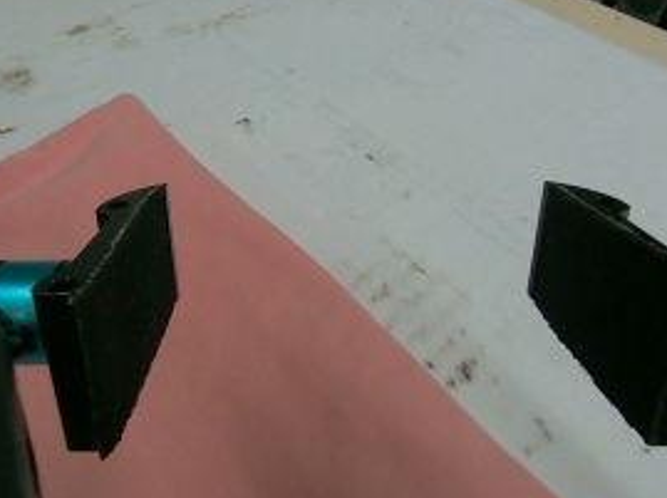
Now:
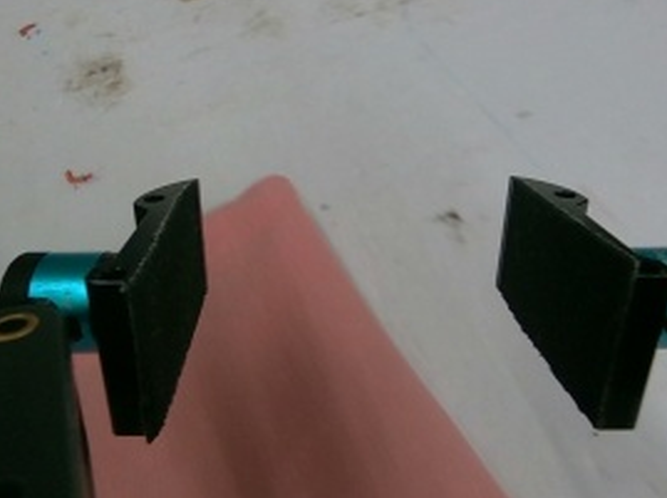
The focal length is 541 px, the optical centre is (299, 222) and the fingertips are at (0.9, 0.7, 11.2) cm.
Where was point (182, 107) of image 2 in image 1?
[73, 89]
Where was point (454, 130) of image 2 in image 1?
[248, 81]
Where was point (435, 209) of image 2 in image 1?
[235, 118]
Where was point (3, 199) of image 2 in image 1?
out of view
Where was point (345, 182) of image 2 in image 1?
[181, 112]
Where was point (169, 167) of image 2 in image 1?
[67, 119]
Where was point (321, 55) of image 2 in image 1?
[164, 55]
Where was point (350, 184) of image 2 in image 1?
[184, 113]
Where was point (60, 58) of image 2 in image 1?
out of view
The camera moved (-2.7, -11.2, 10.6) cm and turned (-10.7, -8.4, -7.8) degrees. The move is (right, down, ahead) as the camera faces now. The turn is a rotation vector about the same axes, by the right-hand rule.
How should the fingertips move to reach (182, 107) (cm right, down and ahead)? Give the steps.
Match in image 1: (73, 89)
Lens distortion: small
Corrected for the turn = (73, 89) rotated by (10.7, 8.4, 7.8) degrees = (176, -41)
Shift in y = -41 - 107 = -148 px
Pixels from centre = -41 - 222 = -263 px
Depth = (focal length * move down - pixels from centre * move ahead) / shift = (541 * (-11.2) - (-263) * 10.6) / (-148) = (-6059.2 - (-2787.8)) / (-148) = -3271.4 / (-148) = 22.1 cm
Right of the camera = (x - centre x) * depth / focal length = (182 - 299) * 22.1 / 541 = -4.8 cm
Down from the camera = (y - centre y) * depth / focal length = (107 - 222) * 22.1 / 541 = -4.7 cm
From the fingertips = (right, down, depth) - fingertips = (-4.8, -4.7, 22.1) - (0.9, 0.7, 11.2) = (-5.7, -5.4, 10.9) cm
Between the fingers? no
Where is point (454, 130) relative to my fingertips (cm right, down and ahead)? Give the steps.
Match in image 1: (248, 81)
Lens distortion: small
Corrected for the turn = (248, 81) rotated by (10.7, 8.4, 7.8) degrees = (355, -34)
Shift in y = -34 - 130 = -164 px
Pixels from centre = -34 - 222 = -256 px
Depth = (focal length * move down - pixels from centre * move ahead) / shift = (541 * (-11.2) - (-256) * 10.6) / (-164) = (-6059.2 - (-2713.6)) / (-164) = -3345.6 / (-164) = 20.4 cm
Right of the camera = (x - centre x) * depth / focal length = (454 - 299) * 20.4 / 541 = 5.8 cm
Down from the camera = (y - centre y) * depth / focal length = (130 - 222) * 20.4 / 541 = -3.5 cm
From the fingertips = (right, down, depth) - fingertips = (5.8, -3.5, 20.4) - (0.9, 0.7, 11.2) = (4.9, -4.2, 9.2) cm
Between the fingers? no
